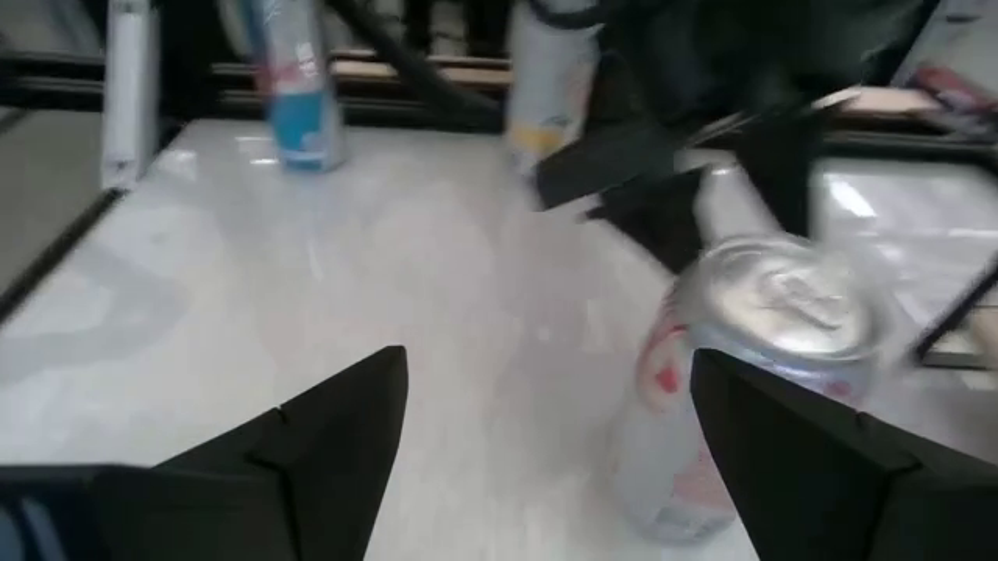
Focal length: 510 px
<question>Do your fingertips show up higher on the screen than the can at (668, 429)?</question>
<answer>Yes.</answer>
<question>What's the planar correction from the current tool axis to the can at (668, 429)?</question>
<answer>Right by 43 millimeters, down by 50 millimeters.</answer>
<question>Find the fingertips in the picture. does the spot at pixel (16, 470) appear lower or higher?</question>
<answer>Lower.</answer>
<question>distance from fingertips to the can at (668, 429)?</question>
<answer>80 millimeters.</answer>
